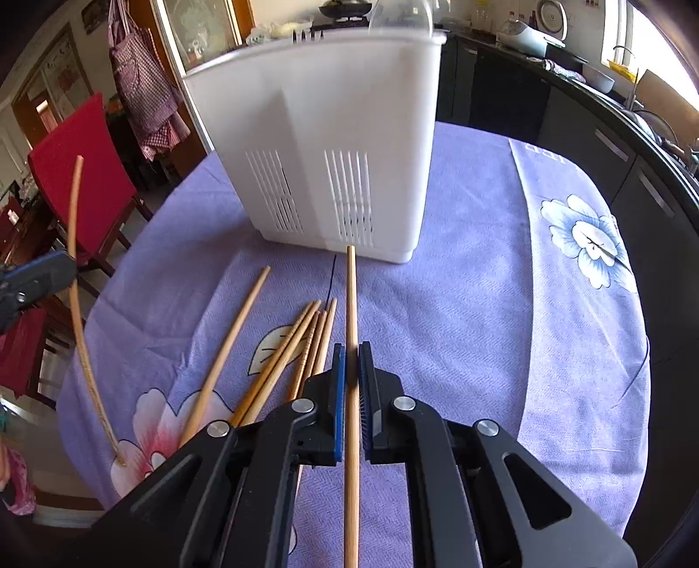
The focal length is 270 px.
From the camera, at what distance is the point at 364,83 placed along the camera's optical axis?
8.8 centimetres

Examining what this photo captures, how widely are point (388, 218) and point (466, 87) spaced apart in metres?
1.502

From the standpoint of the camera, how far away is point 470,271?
0.190m

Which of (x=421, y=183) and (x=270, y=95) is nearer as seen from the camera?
(x=270, y=95)

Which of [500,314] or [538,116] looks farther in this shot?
[538,116]

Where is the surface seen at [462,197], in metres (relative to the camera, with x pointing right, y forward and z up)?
(0.112, 0.234, 0.088)

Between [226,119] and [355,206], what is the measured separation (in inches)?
3.74

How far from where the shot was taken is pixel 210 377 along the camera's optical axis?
0.539ft

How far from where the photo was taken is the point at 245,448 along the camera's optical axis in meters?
0.064

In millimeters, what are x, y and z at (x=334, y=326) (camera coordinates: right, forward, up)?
(-9, 180, -26)

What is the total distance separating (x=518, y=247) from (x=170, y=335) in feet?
1.004

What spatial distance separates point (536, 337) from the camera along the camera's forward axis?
156 mm

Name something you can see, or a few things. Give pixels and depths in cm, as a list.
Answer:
- paler chopstick (351, 297): 14.0 cm
- purple flowered tabletop (503, 315): 16.9 cm

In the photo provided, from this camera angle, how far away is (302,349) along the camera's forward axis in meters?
0.174

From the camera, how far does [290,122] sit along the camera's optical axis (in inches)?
4.54

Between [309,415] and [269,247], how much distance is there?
17.4 cm

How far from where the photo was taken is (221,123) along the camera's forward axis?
0.122 meters

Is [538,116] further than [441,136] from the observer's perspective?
Yes
